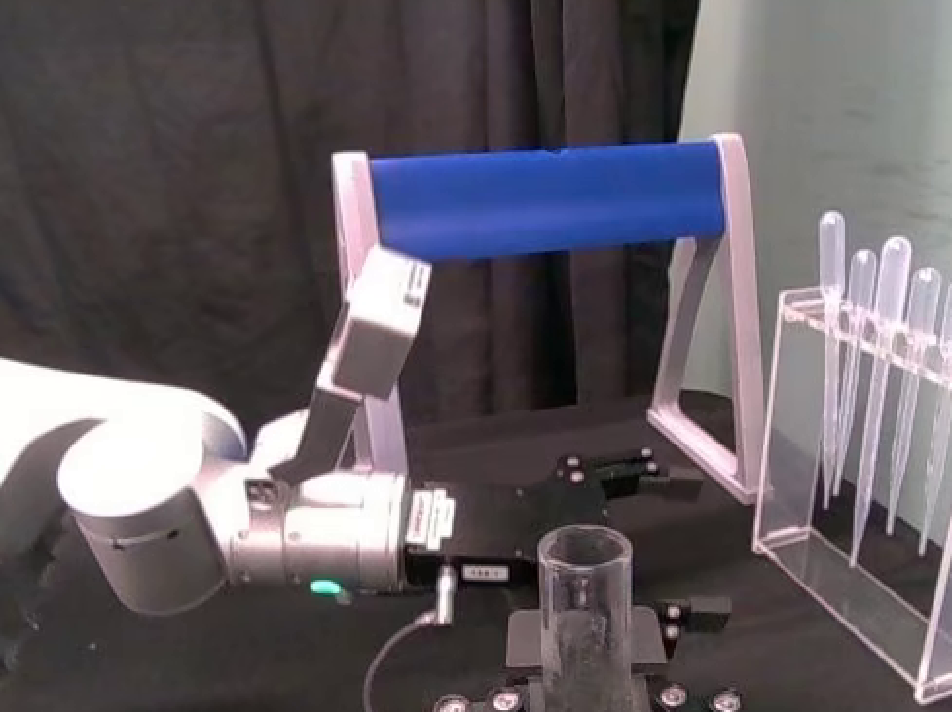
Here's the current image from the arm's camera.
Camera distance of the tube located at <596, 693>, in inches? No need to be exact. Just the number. 6
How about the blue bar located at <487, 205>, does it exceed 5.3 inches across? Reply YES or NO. NO
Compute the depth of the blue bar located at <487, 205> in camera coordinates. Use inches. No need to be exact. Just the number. 21
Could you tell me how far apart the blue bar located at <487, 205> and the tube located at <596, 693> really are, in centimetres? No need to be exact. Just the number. 42
